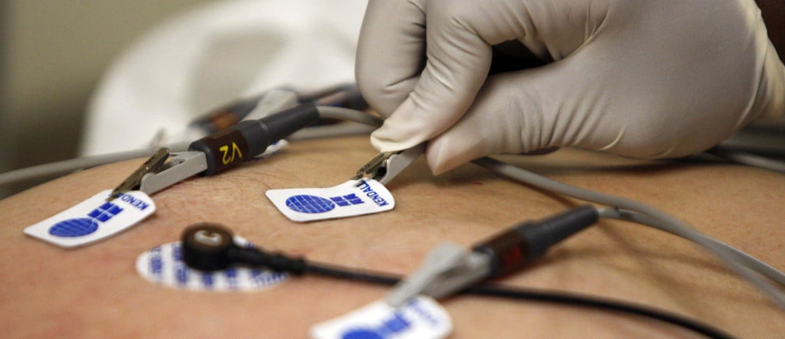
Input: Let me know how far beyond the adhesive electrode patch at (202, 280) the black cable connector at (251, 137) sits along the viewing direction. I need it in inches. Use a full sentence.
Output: The front-to-back separation from the adhesive electrode patch at (202, 280) back to the black cable connector at (251, 137) is 3.0 inches.
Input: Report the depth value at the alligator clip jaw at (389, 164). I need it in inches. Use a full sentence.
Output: From where the picture was taken, the alligator clip jaw at (389, 164) is about 11.0 inches away.
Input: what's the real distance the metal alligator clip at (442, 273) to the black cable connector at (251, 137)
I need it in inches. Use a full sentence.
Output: From the metal alligator clip at (442, 273) to the black cable connector at (251, 137) it is 4.3 inches.
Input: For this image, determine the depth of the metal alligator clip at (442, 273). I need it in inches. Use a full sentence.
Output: The range from the camera to the metal alligator clip at (442, 273) is 7.9 inches.
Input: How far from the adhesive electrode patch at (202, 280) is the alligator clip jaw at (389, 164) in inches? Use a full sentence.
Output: As the crow flies, the alligator clip jaw at (389, 164) to the adhesive electrode patch at (202, 280) is 3.5 inches.
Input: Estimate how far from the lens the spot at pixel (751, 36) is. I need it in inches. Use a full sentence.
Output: From the lens, the spot at pixel (751, 36) is about 11.4 inches away.
